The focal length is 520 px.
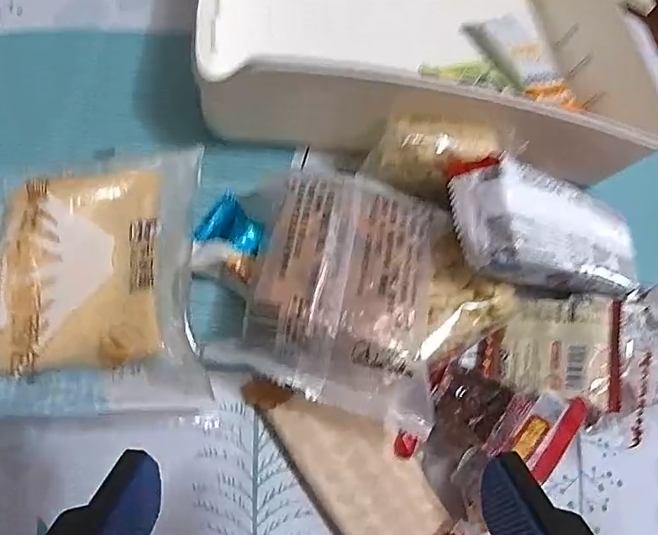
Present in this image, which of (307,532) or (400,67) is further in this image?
(400,67)

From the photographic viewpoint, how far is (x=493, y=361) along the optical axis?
29.0 cm

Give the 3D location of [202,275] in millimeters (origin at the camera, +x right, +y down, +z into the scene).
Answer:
(-71, 4, 288)

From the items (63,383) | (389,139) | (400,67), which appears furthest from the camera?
(400,67)

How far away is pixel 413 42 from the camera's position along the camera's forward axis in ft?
1.27

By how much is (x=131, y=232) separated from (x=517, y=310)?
0.752 feet

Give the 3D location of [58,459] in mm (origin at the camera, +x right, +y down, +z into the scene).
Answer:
(-147, 101, 239)

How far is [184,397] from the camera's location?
26.7 centimetres

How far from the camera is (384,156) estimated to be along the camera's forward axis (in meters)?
0.29

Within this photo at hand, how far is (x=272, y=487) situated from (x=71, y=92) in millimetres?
287

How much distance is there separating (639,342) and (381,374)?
0.621ft

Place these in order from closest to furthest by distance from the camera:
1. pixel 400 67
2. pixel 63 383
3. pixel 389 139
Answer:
pixel 63 383 → pixel 389 139 → pixel 400 67

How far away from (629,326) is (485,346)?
0.11 meters

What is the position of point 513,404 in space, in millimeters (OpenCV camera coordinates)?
(103, 74, 267)

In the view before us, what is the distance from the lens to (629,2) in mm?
1057

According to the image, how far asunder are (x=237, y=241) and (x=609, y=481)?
302mm

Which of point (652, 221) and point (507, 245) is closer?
point (507, 245)

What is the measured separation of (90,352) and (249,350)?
83mm

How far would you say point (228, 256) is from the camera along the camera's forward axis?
10.93 inches

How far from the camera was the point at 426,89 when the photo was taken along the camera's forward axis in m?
0.27

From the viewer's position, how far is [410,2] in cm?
40.5

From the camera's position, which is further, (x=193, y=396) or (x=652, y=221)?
(x=652, y=221)

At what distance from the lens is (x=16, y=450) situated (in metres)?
0.23
